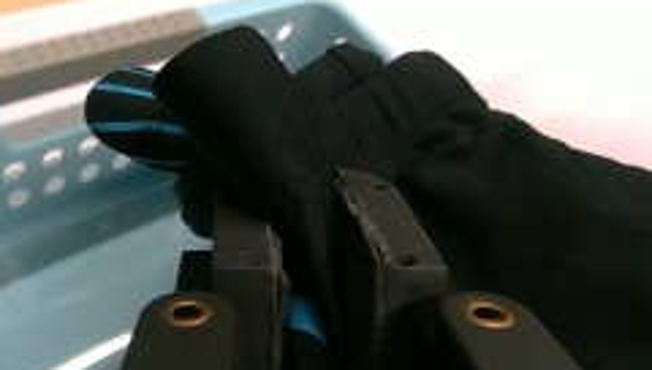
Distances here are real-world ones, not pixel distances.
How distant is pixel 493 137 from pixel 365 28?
84 millimetres

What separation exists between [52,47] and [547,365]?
179 millimetres

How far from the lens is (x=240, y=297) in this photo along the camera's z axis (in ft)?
0.262

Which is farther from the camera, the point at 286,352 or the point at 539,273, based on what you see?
the point at 539,273

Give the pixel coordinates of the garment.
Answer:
[514,224]

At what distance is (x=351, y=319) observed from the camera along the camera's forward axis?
3.48 inches

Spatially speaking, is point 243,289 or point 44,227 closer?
point 243,289

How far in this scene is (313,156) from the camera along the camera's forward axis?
0.310 ft

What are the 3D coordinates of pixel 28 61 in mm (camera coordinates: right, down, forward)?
(-97, -40, 181)

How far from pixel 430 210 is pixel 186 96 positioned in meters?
0.099

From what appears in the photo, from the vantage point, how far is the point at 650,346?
0.128m

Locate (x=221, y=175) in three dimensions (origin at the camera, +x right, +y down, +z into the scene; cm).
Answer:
(-1.9, -0.2, 10.4)

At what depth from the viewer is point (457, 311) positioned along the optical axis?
0.251 ft

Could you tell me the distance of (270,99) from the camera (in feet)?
0.303

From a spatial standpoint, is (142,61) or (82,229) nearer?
(142,61)

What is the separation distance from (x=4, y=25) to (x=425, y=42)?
10.41 inches

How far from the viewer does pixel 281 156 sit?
3.55 inches

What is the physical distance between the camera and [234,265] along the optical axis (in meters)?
0.081
